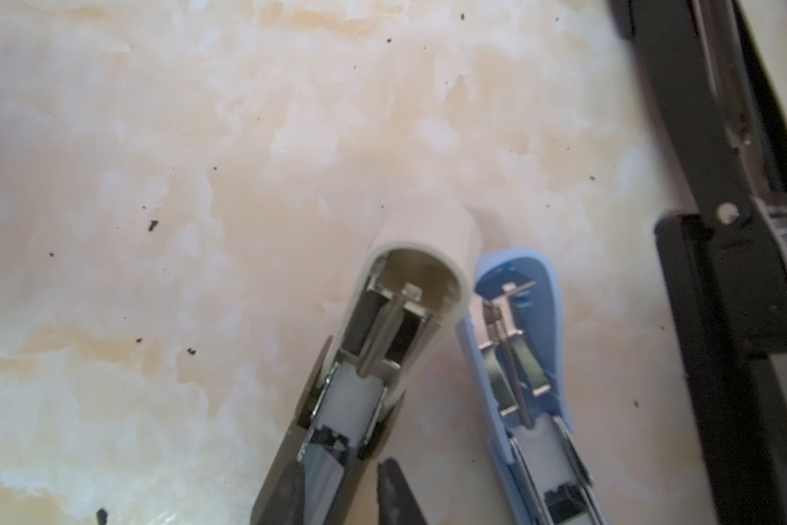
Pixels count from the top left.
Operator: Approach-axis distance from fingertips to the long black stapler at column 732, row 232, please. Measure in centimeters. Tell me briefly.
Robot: Roughly 5.0cm ahead of the tips.
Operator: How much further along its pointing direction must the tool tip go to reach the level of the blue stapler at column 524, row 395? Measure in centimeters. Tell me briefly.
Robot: 2.2cm.
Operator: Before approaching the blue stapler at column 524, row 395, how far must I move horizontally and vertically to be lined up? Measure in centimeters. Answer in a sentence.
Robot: 5.6cm to the right and 0.5cm up should do it.
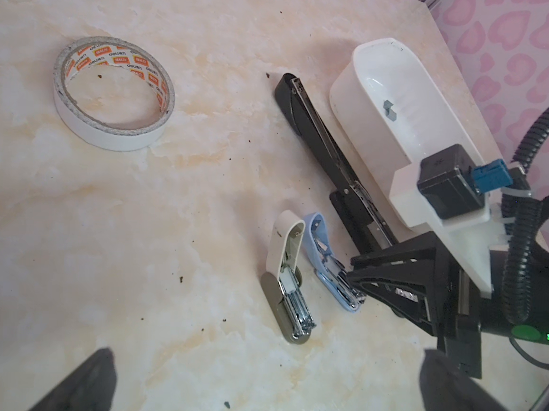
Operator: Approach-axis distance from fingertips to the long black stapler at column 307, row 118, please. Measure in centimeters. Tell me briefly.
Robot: Roughly 29.0cm ahead of the tips.
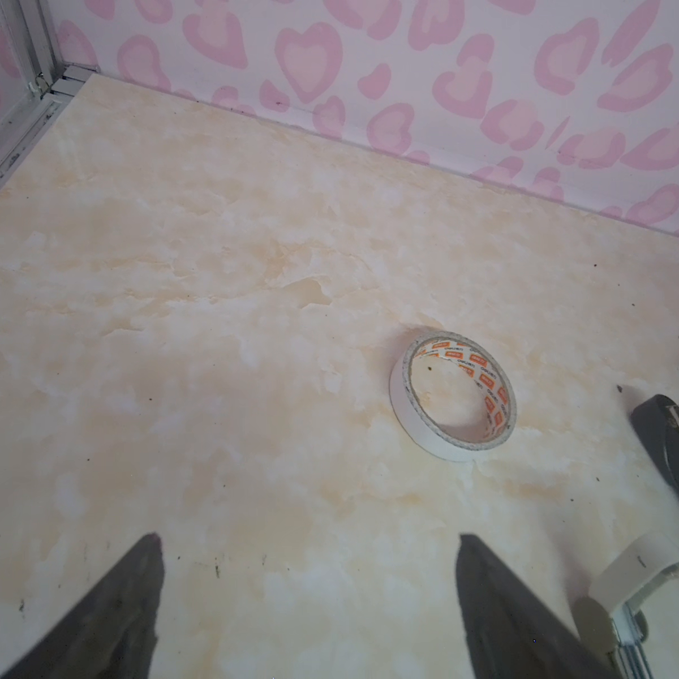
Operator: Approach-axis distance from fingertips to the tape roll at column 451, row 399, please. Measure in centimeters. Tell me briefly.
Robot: Roughly 18.9cm ahead of the tips.
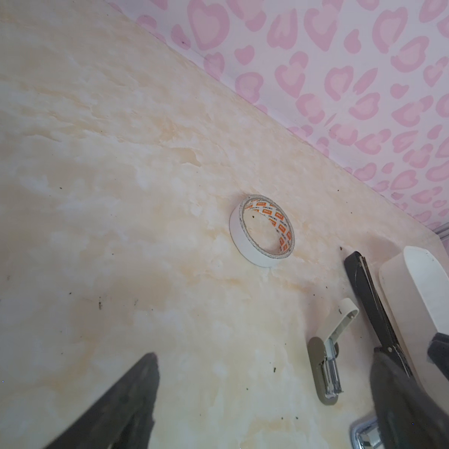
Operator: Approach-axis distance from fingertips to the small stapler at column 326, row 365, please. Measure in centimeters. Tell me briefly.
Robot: Roughly 12.6cm ahead of the tips.
